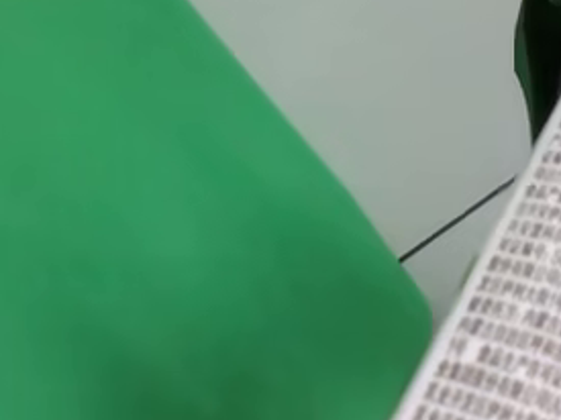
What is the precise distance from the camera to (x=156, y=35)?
0.712m

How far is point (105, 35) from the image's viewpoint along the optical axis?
671 millimetres

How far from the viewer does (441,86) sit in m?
0.760

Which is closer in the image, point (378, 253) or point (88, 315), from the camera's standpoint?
point (88, 315)

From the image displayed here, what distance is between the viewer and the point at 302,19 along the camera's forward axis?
77.1 cm

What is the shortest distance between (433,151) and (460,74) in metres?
0.054

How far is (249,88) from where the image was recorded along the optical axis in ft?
2.506

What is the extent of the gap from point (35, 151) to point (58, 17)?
0.105m

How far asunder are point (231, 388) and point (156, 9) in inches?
10.10

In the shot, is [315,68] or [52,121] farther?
[315,68]

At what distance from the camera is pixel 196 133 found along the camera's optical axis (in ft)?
2.245

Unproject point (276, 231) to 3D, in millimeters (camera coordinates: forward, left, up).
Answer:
(689, 2, -12)

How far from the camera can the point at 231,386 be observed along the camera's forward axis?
22.91 inches

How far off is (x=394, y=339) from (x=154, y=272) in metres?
0.190

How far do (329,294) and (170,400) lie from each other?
0.171 metres

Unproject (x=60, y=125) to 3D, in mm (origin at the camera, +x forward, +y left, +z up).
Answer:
(595, 106, 41)

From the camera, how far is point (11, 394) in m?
0.480

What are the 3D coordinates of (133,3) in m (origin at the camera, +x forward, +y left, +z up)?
(0.713, 0.085, 0.120)

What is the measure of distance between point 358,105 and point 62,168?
0.258m

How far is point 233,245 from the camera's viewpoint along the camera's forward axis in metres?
0.648
